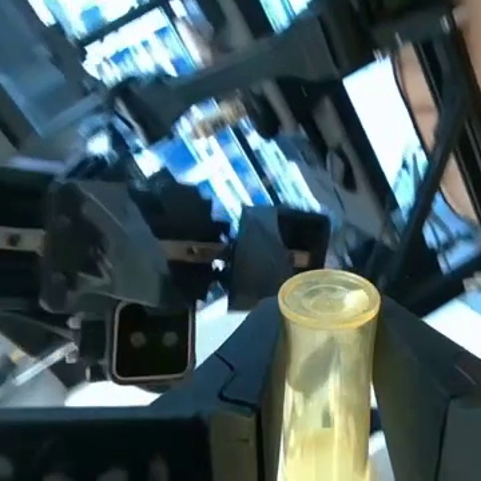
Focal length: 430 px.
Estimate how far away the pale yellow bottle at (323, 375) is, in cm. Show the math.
Actual size ≈ 1.8 cm
Edge pixels: (286, 375), (370, 375)
Size in the image = 370 − 286 = 84 px
Distance = focal length × actual size / size in the image = 430 × 1.8 / 84 = 9.2 cm
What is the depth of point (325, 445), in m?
0.095
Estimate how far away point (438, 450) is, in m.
0.064
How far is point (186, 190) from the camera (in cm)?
21.5
